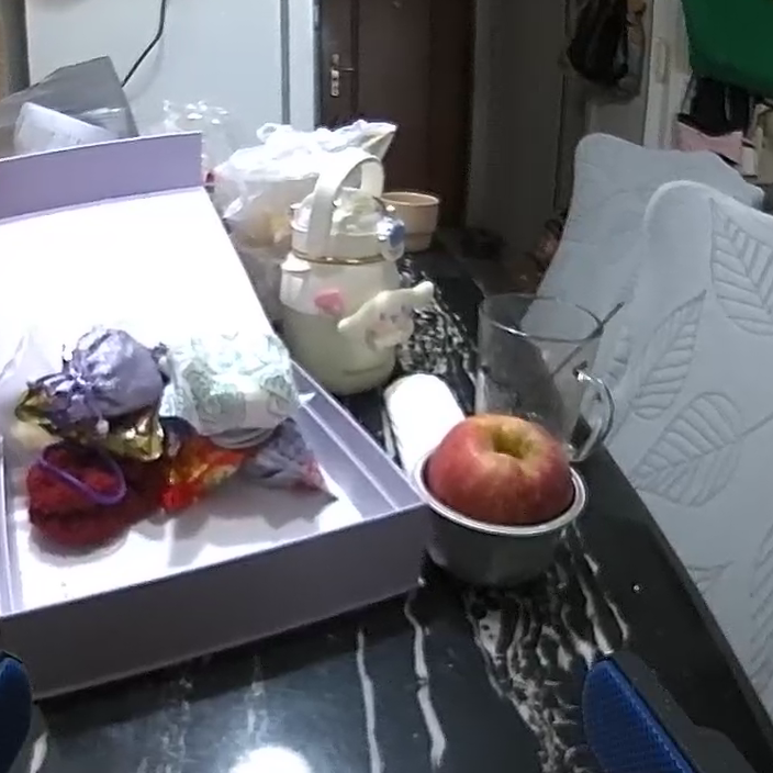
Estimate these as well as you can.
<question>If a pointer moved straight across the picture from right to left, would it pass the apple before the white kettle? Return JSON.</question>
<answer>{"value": "yes"}</answer>
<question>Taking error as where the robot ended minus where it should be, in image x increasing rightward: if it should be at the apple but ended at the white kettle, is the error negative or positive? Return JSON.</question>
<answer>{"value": "negative"}</answer>
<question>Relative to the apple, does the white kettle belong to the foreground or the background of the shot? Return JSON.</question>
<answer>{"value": "the background"}</answer>
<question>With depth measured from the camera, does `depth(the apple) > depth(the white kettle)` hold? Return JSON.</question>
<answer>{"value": "no"}</answer>
